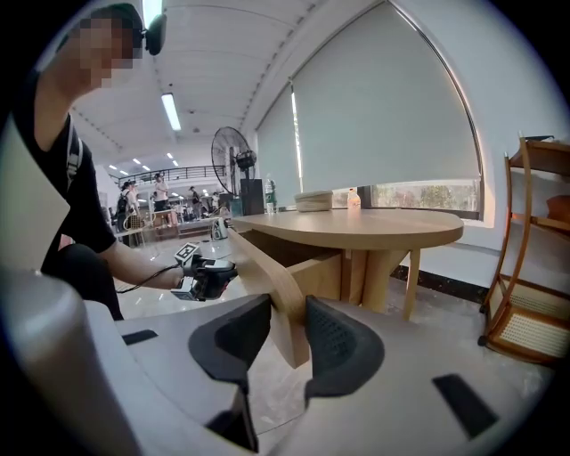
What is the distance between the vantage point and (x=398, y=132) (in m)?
0.760

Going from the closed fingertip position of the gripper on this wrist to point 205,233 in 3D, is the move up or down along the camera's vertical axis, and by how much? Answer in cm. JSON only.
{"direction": "down", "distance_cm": 17.3}

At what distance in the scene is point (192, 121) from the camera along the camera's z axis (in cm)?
270.9

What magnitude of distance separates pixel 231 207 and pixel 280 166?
5.993 ft

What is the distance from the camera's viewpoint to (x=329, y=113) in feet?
4.215

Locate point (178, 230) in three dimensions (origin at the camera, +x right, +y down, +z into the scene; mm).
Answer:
(-3423, 125, 3582)

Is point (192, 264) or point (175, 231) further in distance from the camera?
point (175, 231)

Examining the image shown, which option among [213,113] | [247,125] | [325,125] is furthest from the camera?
[247,125]

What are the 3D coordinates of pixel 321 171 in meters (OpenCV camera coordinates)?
(0.434, -0.686, 1.591)

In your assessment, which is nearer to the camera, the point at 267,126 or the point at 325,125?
the point at 325,125

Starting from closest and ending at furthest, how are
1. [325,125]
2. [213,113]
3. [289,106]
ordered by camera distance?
[325,125] → [289,106] → [213,113]

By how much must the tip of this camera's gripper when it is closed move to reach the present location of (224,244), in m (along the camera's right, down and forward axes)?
(-1.136, 0.281, 2.230)

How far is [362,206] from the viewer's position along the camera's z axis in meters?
1.250

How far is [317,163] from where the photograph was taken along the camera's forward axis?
5.361ft

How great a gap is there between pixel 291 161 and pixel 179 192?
5.013 metres

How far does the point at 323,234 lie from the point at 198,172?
628.1 cm

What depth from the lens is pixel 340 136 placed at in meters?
1.253

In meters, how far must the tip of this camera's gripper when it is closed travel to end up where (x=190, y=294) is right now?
0.302

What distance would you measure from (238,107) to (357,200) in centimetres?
380.4

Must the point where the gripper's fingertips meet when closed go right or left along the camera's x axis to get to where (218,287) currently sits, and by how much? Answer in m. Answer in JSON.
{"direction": "left", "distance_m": 0.179}

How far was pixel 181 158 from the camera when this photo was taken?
4.197 metres

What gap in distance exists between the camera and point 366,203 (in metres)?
1.230

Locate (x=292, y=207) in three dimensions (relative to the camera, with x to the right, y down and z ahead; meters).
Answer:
(0.094, -0.337, 2.341)

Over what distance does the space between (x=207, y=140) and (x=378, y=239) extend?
5378mm

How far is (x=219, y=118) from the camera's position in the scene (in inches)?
117.11

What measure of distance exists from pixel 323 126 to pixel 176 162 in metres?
5.691

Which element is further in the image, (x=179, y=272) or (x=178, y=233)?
(x=178, y=233)
